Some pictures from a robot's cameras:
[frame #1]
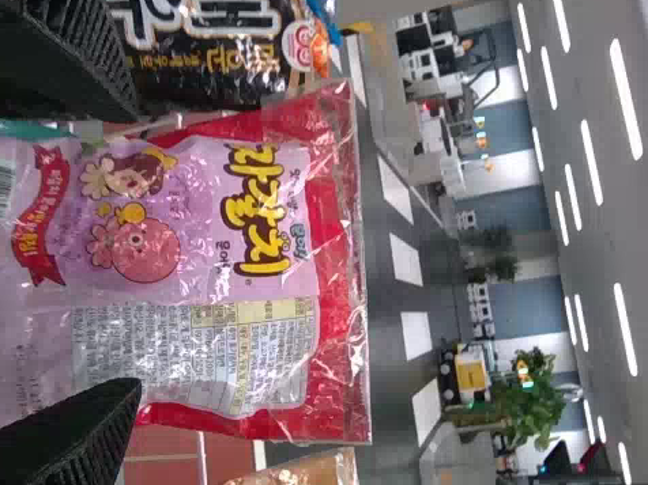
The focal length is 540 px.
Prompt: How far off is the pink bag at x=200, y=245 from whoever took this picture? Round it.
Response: Roughly 22 cm from the viewpoint.

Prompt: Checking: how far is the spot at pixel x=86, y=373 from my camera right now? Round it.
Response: Approximately 21 cm.

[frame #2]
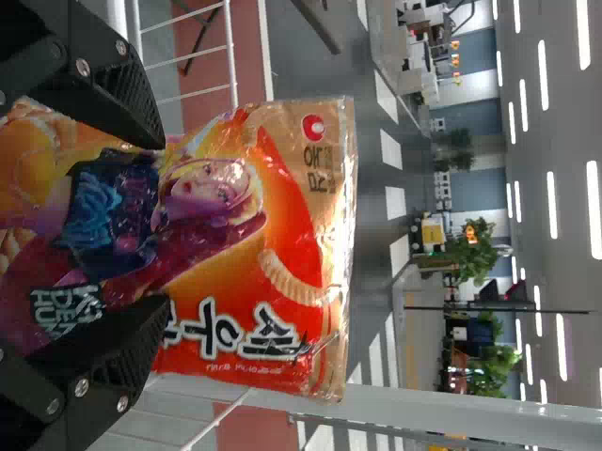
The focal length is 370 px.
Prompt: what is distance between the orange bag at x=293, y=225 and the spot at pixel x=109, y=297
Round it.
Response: It's about 9 cm.

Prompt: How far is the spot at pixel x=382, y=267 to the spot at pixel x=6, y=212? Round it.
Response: Somewhere around 508 cm.

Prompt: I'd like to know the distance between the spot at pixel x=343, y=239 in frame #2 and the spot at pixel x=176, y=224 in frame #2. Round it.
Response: Straight line: 8 cm.

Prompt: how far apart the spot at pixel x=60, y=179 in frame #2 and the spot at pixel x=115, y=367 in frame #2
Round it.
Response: 9 cm

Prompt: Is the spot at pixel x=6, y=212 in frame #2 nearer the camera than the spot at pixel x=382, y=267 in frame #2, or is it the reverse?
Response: The spot at pixel x=6, y=212 in frame #2 is the nearer one.

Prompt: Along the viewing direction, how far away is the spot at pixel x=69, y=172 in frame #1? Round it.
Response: About 22 cm.

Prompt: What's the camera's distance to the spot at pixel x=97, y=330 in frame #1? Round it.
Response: 21 cm, roughly.

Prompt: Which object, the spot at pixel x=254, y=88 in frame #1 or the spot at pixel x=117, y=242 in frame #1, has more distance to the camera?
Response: The spot at pixel x=254, y=88 in frame #1 is the farther one.

